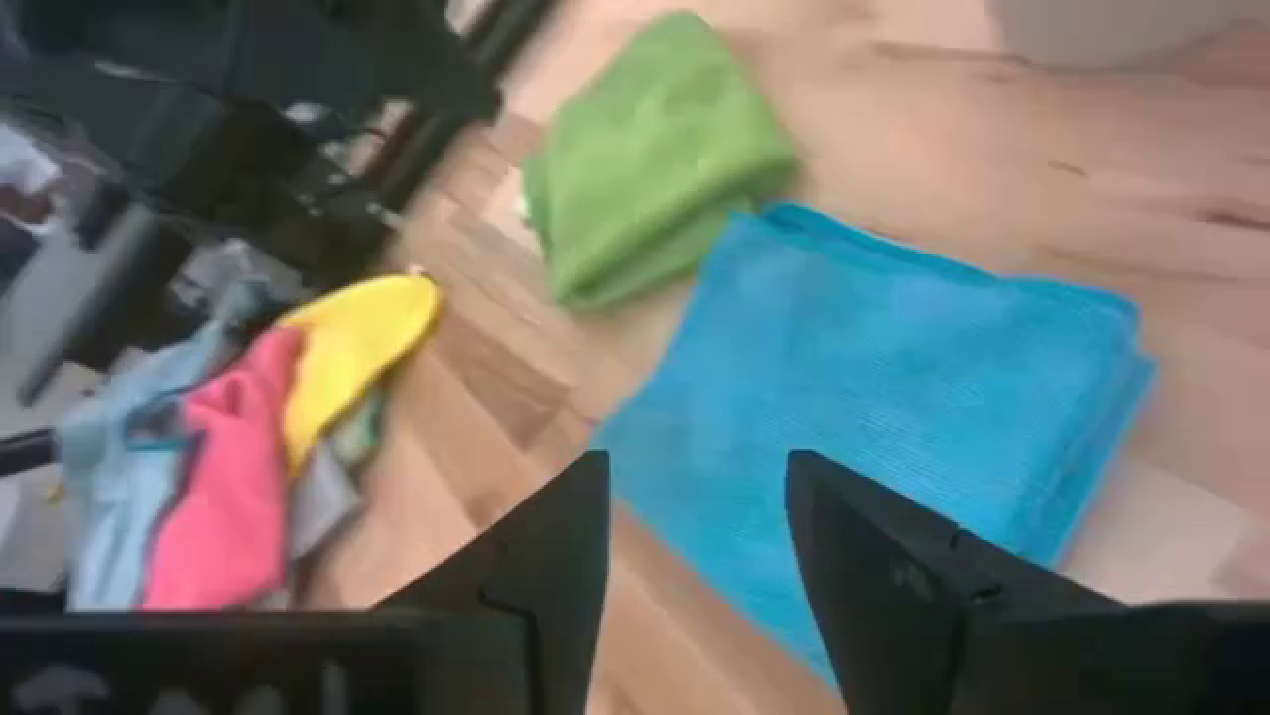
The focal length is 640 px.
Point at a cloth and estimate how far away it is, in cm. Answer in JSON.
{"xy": [663, 155], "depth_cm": 32.4}
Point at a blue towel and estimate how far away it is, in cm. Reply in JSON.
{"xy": [888, 358], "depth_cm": 21.7}
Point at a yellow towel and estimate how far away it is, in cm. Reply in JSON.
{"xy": [364, 324], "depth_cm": 43.4}
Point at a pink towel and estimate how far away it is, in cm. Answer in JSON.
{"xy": [219, 557], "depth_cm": 35.9}
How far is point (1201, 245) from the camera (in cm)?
19.6
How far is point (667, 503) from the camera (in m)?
0.246
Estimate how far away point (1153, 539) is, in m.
0.172
